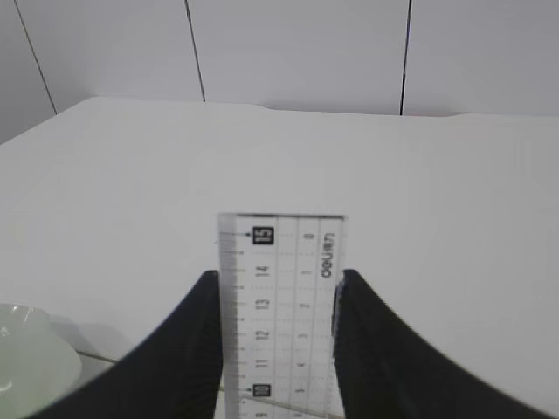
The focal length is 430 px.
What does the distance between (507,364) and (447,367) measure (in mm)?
326

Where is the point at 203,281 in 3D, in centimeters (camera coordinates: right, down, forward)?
(-1.9, 2.2, 10.7)

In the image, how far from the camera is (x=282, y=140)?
2.411ft

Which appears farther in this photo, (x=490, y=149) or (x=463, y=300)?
(x=490, y=149)

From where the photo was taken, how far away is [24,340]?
34.7 centimetres

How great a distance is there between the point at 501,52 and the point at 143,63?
0.702 meters

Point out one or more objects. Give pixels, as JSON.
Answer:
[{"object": "clear ruler", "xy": [284, 248]}]

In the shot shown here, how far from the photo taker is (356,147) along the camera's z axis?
2.263ft

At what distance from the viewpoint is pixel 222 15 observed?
0.829 m

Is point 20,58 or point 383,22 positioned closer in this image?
point 383,22

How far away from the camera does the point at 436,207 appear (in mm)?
535

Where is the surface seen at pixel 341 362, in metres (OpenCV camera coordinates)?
(0.015, 0.042, 0.106)

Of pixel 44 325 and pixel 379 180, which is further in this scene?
pixel 379 180

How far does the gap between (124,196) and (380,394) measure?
590 millimetres

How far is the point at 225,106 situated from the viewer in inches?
35.39

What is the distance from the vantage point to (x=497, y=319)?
1.248 feet

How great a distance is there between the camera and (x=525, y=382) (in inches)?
12.90

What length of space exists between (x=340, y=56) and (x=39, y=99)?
77.7cm
